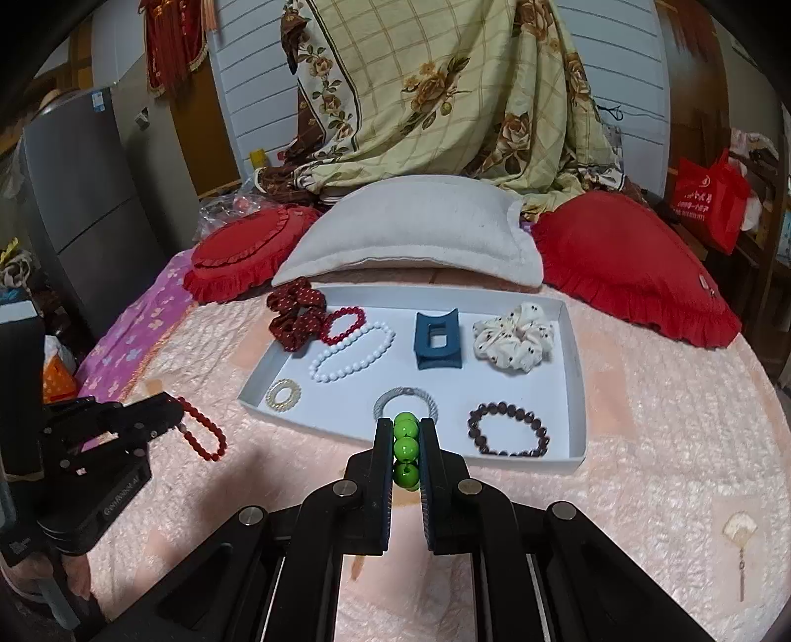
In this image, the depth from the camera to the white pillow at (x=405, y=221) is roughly 40.8 cm.
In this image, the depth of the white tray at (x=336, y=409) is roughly 30.6 cm.
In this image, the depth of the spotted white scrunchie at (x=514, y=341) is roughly 29.0 cm.
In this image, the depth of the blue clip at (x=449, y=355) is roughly 31.9 cm.
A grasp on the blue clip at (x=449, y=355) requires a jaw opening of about 4.7 cm.
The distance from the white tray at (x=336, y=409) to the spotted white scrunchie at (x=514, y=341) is 19.3 cm.
